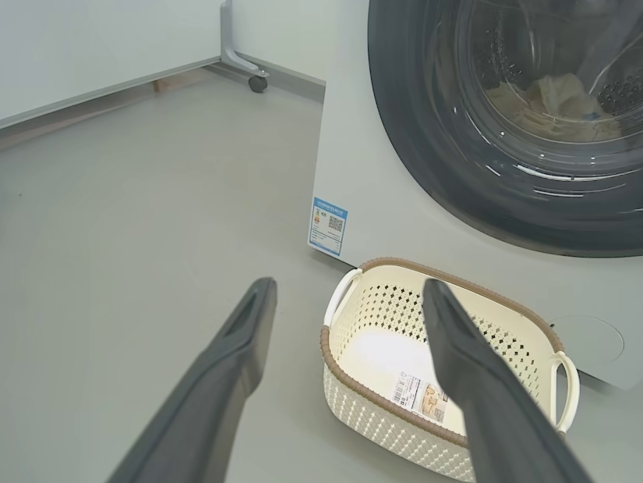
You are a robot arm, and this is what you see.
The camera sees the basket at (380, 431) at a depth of 17 inches.
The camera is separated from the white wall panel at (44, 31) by 34 inches.
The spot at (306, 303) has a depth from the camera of 26 inches.
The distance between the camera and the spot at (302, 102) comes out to 52 inches.
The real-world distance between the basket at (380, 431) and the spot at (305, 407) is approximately 5 inches.
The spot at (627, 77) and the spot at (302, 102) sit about 42 inches from each other.
